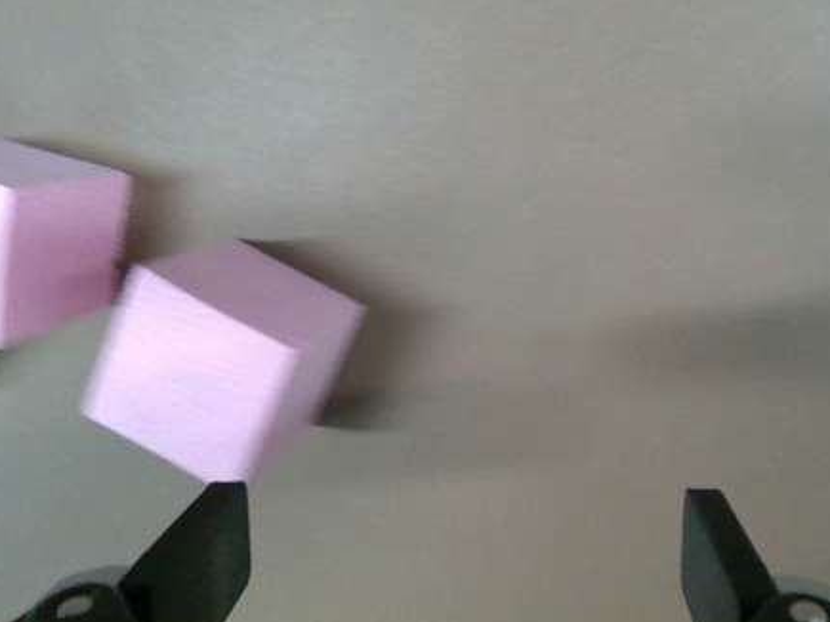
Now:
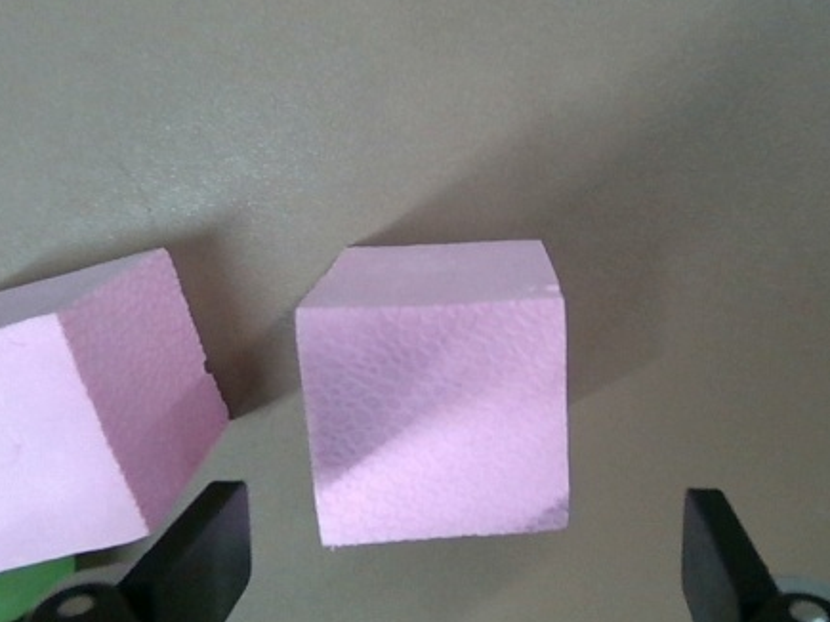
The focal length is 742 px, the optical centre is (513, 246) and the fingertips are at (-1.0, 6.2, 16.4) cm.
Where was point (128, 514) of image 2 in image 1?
out of view
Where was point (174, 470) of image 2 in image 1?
[45, 318]
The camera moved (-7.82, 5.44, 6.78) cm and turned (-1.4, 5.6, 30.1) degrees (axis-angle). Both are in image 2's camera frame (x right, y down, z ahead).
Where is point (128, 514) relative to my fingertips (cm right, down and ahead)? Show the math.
Match in image 1: out of view, so can't triangulate
Depth by eye ≈ 17.8 cm
Right of the camera = (x - centre x) * depth / focal length = (128 - 513) * 17.8 / 742 = -9.2 cm
Down from the camera = (y - centre y) * depth / focal length = (514 - 246) * 17.8 / 742 = 6.4 cm
From the fingertips = (right, down, depth) - fingertips = (-9.2, 6.4, 17.8) - (-1.0, 6.2, 16.4) = (-8.2, 0.2, 1.4) cm
Is that point where the fingertips would close? no
